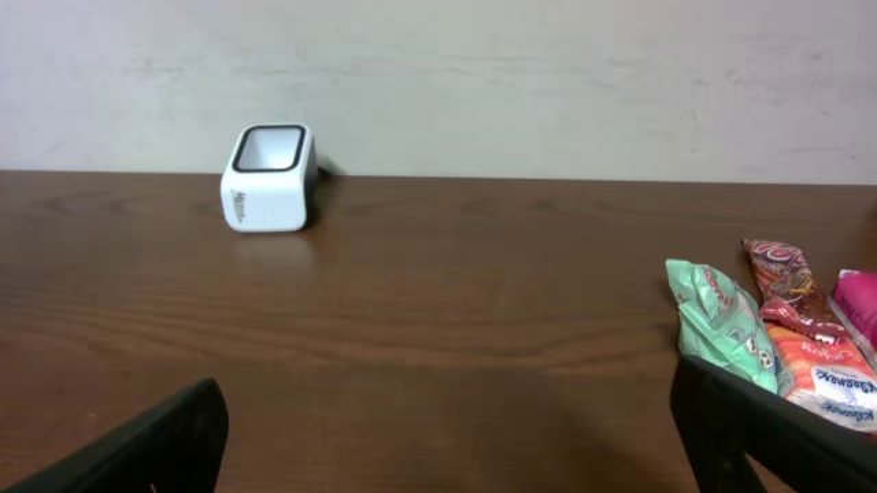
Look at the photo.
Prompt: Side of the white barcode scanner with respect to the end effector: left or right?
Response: left

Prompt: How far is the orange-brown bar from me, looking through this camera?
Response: 340 mm

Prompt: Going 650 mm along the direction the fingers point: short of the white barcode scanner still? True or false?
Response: false

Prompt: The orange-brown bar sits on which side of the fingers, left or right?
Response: right

